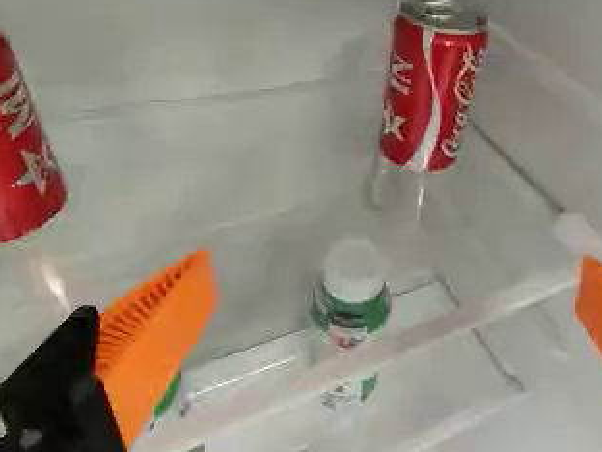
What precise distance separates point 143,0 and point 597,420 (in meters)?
0.42

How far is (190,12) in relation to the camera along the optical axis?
1.085 feet

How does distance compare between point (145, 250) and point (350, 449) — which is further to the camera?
point (145, 250)

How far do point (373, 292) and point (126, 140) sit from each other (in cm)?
22.6

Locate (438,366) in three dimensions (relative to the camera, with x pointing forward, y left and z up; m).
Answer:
(0.404, -0.121, -0.122)

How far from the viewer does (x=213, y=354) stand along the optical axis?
0.41 metres

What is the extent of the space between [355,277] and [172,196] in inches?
8.19

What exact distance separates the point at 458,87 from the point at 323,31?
157 millimetres

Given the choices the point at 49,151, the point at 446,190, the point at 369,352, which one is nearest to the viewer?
the point at 369,352

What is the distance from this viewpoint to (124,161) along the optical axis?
15.47 inches

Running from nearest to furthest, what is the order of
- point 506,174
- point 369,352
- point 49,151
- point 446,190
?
point 369,352 → point 49,151 → point 506,174 → point 446,190

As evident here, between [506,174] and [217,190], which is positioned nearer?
[506,174]

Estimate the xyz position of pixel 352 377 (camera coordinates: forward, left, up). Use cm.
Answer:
(20.6, -2.3, -6.4)

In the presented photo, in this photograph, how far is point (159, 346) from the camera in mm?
156

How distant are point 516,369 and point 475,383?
0.04 metres

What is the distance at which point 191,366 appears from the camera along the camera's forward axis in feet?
1.33

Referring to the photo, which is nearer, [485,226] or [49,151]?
[49,151]

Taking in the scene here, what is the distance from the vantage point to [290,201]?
47.2cm

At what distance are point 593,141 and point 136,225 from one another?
14.44 inches

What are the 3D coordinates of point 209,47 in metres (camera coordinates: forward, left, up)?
(0.351, 0.067, 0.134)

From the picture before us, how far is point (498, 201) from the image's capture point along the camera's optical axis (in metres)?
0.32

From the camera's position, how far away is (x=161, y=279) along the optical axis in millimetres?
171

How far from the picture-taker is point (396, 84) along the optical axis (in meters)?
0.27
